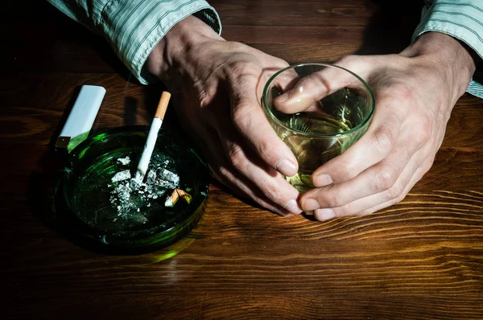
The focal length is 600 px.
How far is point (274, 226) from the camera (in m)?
0.498
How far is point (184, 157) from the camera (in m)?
0.508
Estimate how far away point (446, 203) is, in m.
0.515
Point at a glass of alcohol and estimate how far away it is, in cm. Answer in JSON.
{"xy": [316, 113], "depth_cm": 50.5}
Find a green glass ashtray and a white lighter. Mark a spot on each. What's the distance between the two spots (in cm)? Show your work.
Green glass ashtray: at (128, 200), depth ~ 48.3 cm
White lighter: at (80, 117), depth ~ 56.1 cm
Difference in the image plane ~ 9.3 cm
Depth difference = 56.1 - 48.3 = 7.8 cm
Straight-line distance = sqrt(difference in the image plane**2 + depth difference**2) = sqrt(9.3**2 + 7.8**2) = 12.1 cm
